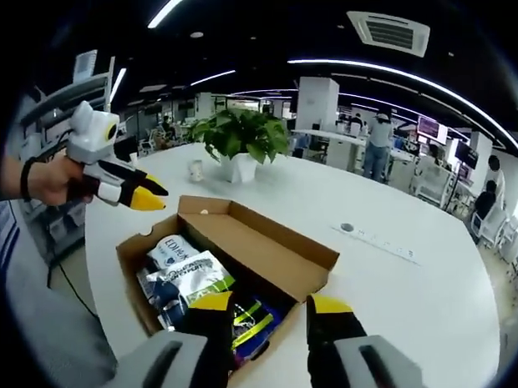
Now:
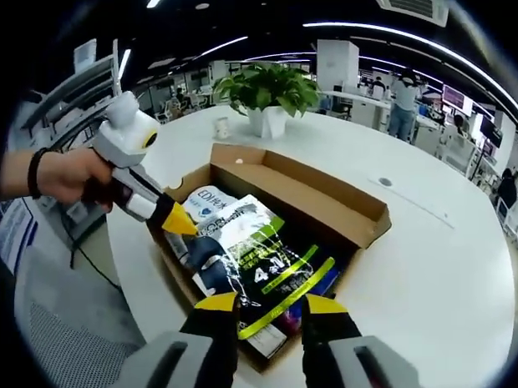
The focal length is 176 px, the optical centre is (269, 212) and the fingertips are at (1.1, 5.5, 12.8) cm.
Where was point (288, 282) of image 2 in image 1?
[234, 330]
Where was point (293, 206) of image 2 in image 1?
[243, 265]
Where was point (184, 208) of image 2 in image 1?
[152, 255]
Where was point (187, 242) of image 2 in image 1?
[154, 286]
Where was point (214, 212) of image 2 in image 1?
[177, 262]
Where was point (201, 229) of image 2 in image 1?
[165, 274]
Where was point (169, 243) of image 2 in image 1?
[140, 284]
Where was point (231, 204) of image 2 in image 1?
[192, 257]
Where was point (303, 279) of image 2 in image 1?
[246, 328]
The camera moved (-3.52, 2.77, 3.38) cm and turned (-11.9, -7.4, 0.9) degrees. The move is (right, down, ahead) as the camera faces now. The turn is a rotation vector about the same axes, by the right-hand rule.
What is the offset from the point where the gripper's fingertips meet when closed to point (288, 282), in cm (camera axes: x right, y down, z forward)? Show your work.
Same point in image 1: (234, 330)
Lens distortion: too large to triangulate
Depth by eye ≈ 16.2 cm
Right of the camera ≈ 1.8 cm
Down from the camera ≈ 6.8 cm
From the fingertips = (right, down, depth) - fingertips = (1.8, 6.8, 16.2) - (1.1, 5.5, 12.8) = (0.7, 1.3, 3.4) cm
Would closing now pinch that exact spot? no
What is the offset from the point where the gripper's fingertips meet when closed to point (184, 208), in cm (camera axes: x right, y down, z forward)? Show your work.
Same point in image 1: (152, 255)
Lens distortion: too large to triangulate
Depth by eye ≈ 25.8 cm
Right of the camera ≈ -13.7 cm
Down from the camera ≈ -0.7 cm
From the fingertips = (right, down, depth) - fingertips = (-13.7, -0.7, 25.8) - (1.1, 5.5, 12.8) = (-14.8, -6.2, 13.0) cm
Would closing now pinch that exact spot? no
